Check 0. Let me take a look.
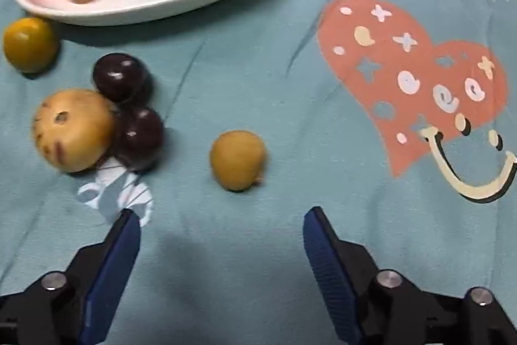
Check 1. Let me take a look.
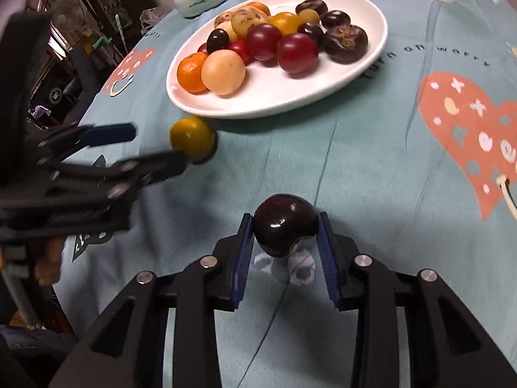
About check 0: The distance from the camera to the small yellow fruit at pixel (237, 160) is 6.0 inches.
